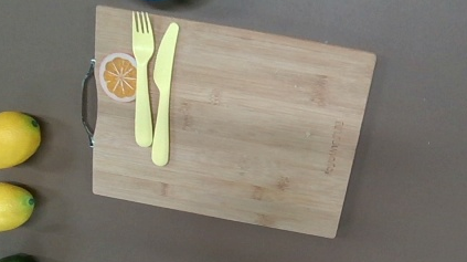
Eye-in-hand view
> How wide is the orange @ 117,66 from the gripper's point of view? [centimetres] Return JSON.
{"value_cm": 4.7}
> How far away does the orange @ 117,66 sit from the point where this was shot? [centimetres] Return JSON.
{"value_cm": 50.9}
